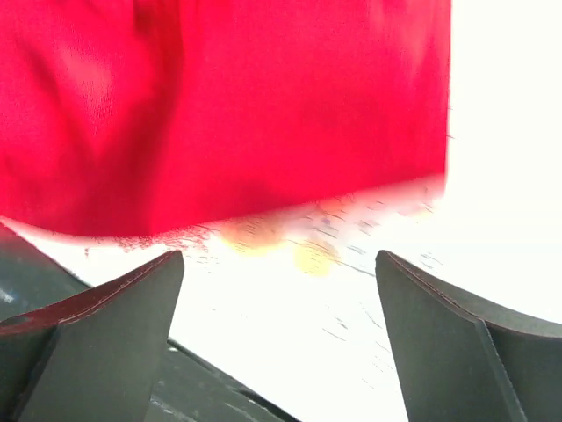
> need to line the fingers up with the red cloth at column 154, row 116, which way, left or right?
Should be left.
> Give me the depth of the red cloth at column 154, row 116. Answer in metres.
0.188 metres, roughly.
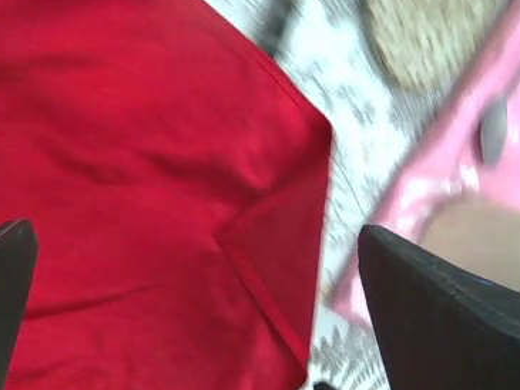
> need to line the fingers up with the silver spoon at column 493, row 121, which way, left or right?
Should be right.
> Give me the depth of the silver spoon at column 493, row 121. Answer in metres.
0.395 metres, roughly.
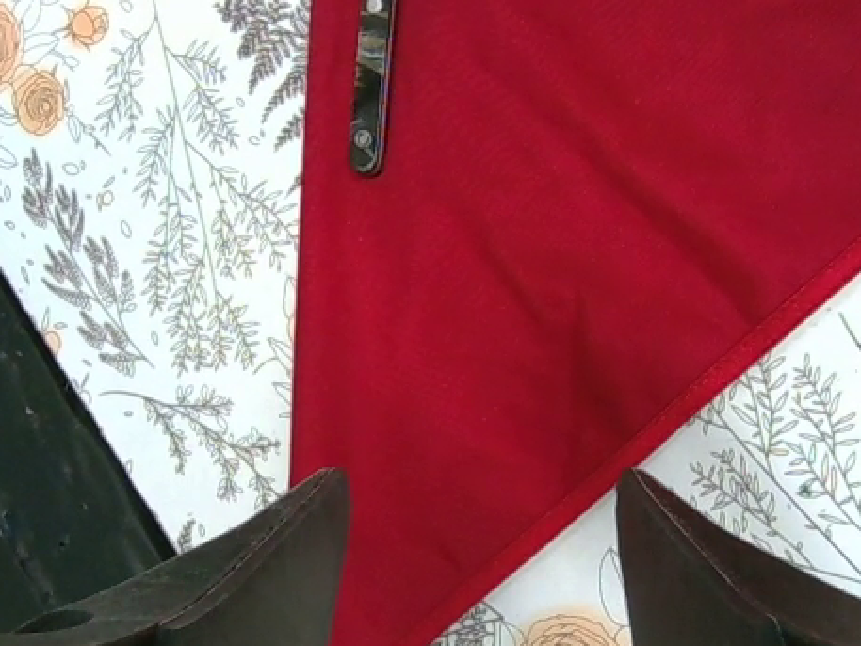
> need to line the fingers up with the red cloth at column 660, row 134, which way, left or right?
Should be right.
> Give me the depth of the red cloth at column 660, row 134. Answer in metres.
0.238 metres, roughly.
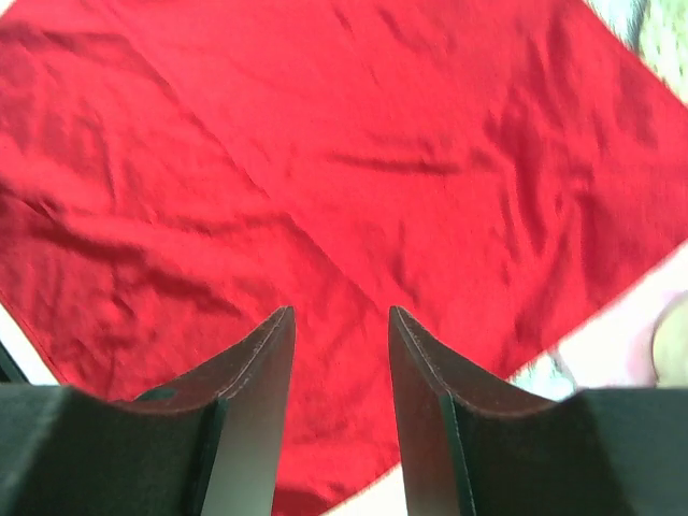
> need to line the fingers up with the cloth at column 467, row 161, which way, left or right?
Should be right.
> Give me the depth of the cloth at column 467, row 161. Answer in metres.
0.291 metres, roughly.
